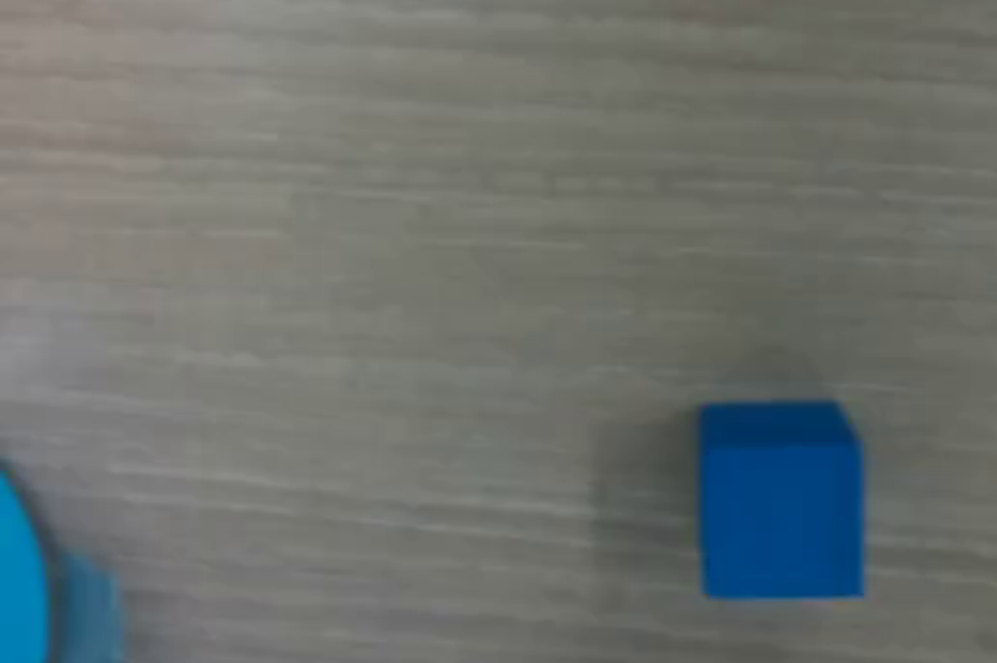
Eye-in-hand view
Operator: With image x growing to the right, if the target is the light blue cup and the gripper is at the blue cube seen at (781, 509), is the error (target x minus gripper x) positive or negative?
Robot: negative
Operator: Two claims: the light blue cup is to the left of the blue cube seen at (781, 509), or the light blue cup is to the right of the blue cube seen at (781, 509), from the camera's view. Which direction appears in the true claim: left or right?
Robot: left
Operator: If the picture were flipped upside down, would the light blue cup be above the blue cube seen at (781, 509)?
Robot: yes
